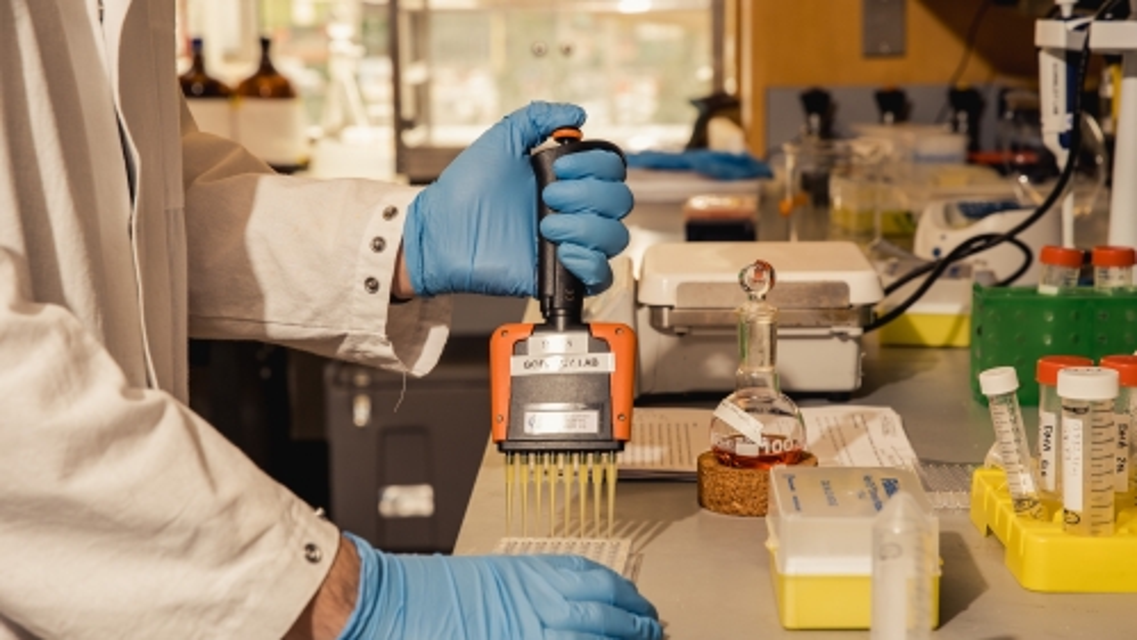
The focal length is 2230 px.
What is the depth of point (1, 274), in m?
1.297
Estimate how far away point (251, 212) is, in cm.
167.7
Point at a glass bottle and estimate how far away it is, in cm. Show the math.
Pixel: (757, 388)
Opposite edges: (757, 263), (757, 468)
Size in the image = 468 - 263 = 205 px
Physical size ≈ 14.8 cm
Distance = focal length · physical size / size in the image = 2230 · 14.8 / 205 = 161.0 cm
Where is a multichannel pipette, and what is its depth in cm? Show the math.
Pixel: (559, 392)
Opposite edges: (559, 534), (563, 128)
Size in the image = √((563 - 559)² + (534 - 128)²) = 406 px
Physical size ≈ 27.5 cm
Distance = focal length · physical size / size in the image = 2230 · 27.5 / 406 = 151.0 cm
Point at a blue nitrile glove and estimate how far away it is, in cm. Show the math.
Pixel: (495, 600)
Opposite edges: (358, 595), (655, 609)
Size in the image = √((655 - 358)² + (609 - 595)²) = 297 px
Physical size ≈ 18.3 cm
Distance = focal length · physical size / size in the image = 2230 · 18.3 / 297 = 137.4 cm
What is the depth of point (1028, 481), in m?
1.506
